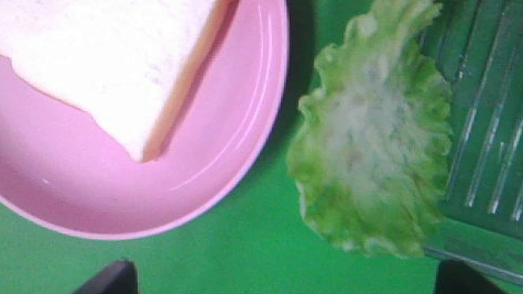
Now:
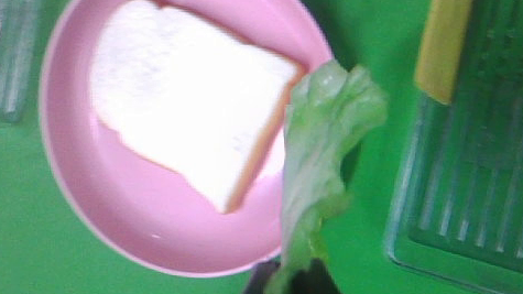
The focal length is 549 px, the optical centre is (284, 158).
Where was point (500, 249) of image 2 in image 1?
[470, 203]
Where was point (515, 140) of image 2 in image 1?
[498, 73]
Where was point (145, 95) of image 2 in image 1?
[40, 9]
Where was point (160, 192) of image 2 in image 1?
[67, 134]
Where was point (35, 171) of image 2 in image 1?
out of view
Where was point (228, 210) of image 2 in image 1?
[147, 158]
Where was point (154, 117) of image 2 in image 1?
[52, 38]
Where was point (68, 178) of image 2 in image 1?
out of view
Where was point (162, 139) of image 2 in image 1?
[62, 66]
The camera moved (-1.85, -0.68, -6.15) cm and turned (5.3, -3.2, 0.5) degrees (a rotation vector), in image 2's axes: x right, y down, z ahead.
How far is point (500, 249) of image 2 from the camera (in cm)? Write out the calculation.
Same point in image 1: (470, 203)
Lens distortion: small
Without the rotation = (470, 203) rotated by (-5.3, 3.2, -0.5) degrees = (508, 254)
Shift in x = 508 − 500 = 8 px, too small to triangulate
Depth ≈ 32.0 cm
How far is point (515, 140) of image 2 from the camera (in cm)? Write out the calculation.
Same point in image 1: (498, 73)
Lens distortion: small
Without the rotation = (498, 73) rotated by (-5.3, 3.2, -0.5) degrees = (531, 121)
Shift in y = 121 − 140 = -19 px
Pixels from centre = 121 − 158 = -37 px
Depth = (focal length × move down − pixels from centre × move ahead) / shift = (549 × (-0.68) − (-37) × (-6.15)) / (-19) = (-373.32 − 227.55) / (-19) = -600.87 / (-19) = 31.6 cm
